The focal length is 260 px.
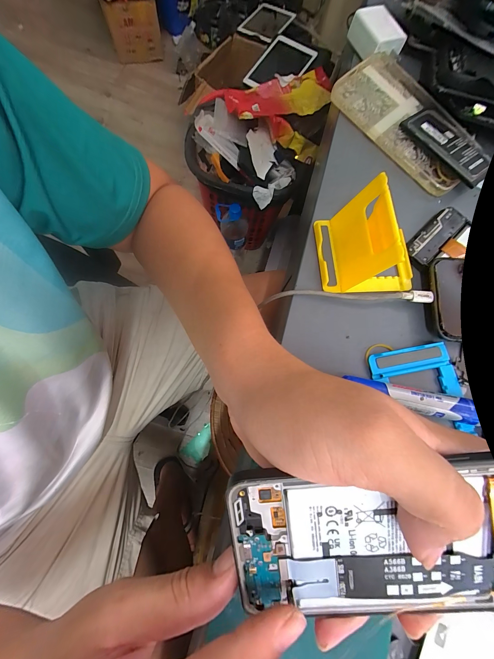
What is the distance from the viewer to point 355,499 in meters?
0.113

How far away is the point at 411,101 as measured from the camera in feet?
0.904

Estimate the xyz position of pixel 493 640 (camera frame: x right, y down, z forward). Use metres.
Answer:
(0.158, 0.199, 0.167)

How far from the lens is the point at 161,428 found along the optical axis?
856 millimetres

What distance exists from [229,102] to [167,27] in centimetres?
104.4

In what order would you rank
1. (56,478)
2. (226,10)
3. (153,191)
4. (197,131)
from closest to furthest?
(153,191) < (56,478) < (197,131) < (226,10)

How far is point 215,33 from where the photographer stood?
1.120 m

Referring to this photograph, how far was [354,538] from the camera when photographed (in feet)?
0.382

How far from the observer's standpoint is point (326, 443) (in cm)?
9.7

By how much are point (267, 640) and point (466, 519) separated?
9.3cm

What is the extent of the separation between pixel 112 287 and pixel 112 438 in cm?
23.8

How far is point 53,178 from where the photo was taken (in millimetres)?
187

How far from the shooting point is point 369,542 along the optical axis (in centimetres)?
11.6

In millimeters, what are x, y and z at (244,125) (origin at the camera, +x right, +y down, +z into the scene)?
(-5, -500, 642)

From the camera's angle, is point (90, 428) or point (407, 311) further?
point (90, 428)

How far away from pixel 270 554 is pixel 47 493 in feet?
1.135

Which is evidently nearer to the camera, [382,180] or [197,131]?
[382,180]

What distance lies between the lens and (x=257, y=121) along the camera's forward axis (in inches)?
24.79

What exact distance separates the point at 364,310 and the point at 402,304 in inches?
1.46

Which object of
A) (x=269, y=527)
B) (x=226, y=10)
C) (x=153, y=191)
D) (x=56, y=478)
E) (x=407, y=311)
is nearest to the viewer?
(x=269, y=527)

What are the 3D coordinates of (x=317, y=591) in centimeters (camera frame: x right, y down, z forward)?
(3.3, 12.3, 12.2)

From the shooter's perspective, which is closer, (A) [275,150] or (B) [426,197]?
(B) [426,197]
